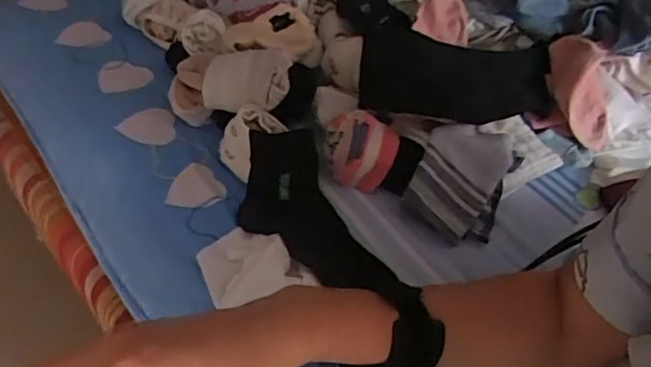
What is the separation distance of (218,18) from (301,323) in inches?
18.17

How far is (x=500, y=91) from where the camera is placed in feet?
2.180

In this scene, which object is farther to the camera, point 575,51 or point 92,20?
point 92,20

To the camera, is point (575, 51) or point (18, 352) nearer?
point (575, 51)

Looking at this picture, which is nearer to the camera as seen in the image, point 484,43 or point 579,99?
point 579,99

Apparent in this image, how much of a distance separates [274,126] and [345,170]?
0.086 m

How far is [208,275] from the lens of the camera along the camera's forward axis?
56.0 centimetres

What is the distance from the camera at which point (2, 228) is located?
4.572ft

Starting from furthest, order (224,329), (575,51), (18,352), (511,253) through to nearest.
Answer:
(18,352) → (575,51) → (511,253) → (224,329)

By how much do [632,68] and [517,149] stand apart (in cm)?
17.1

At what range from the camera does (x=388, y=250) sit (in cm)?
59.2

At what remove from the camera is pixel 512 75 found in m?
0.668

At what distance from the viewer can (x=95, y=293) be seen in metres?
0.737

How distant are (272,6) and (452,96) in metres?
0.226

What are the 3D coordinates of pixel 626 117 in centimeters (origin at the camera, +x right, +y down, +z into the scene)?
(34.1, -7.5, 66.4)

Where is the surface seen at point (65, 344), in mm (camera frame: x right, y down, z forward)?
(-638, 393, 1438)

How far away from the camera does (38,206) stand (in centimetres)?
80.3

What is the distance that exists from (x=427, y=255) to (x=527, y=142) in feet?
0.599

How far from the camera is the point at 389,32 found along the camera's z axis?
66.7 centimetres

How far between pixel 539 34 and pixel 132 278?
1.833 feet

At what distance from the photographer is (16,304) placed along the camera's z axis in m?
1.408

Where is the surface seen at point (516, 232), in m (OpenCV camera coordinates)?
(0.202, 0.052, 0.620)

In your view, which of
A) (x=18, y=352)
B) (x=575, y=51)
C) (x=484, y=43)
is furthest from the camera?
(x=18, y=352)
